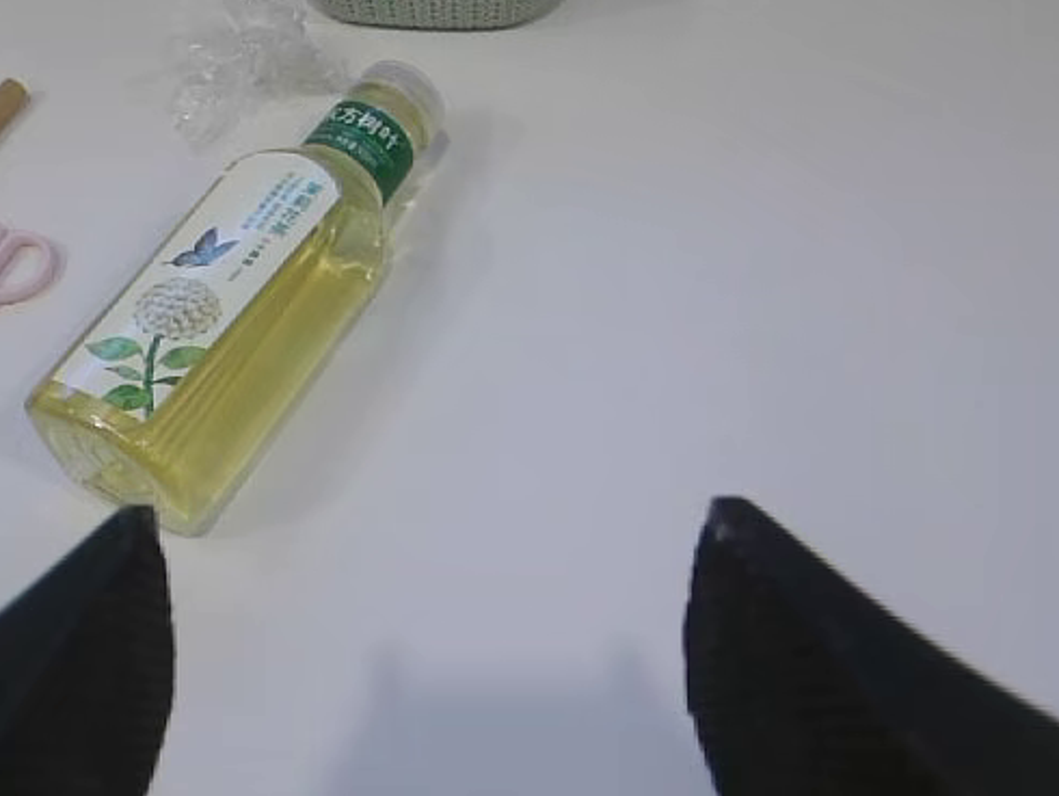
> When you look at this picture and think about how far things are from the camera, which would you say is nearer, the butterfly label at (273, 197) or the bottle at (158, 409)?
bottle
